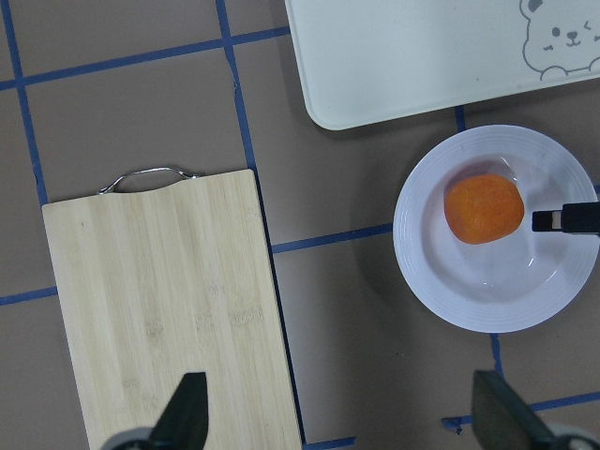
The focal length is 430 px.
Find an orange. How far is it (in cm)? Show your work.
Pixel: (484, 210)
Edge pixels: (473, 176), (494, 239)
Size in the image = sqrt((494 - 473)^2 + (239 - 176)^2) = 66 px
Physical size: about 6.7 cm
Depth = focal length * physical size / size in the image = 430 * 6.7 / 66 = 43.7 cm
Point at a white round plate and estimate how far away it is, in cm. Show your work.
Pixel: (504, 285)
Edge pixels: (488, 126), (502, 331)
Size in the image = sqrt((502 - 488)^2 + (331 - 126)^2) = 205 px
Physical size: about 22.2 cm
Depth = focal length * physical size / size in the image = 430 * 22.2 / 205 = 46.6 cm
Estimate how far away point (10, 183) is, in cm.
49.5
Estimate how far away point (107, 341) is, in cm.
49.5
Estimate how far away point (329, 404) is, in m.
0.508
